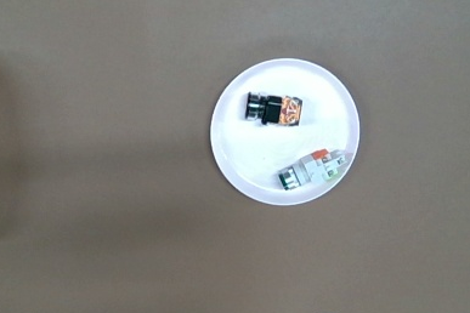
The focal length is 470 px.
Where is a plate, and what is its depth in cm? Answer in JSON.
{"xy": [252, 149], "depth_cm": 58.6}
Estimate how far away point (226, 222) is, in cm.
61.7
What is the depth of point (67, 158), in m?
0.620
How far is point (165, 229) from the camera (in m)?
0.626
